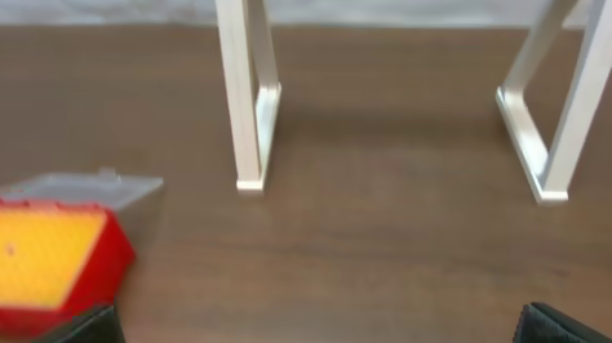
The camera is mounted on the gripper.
Input: The tip box located at (17, 261) — how far ahead of the fingertips along the approach axis?
1: 15.6 cm
2: 8.3 cm
3: 4.5 cm
Output: 1
Input: In the left-right direction, how far is the tip box located at (17, 261) from the fingers?
1: 21.5 cm right
2: 21.5 cm left
Output: 2
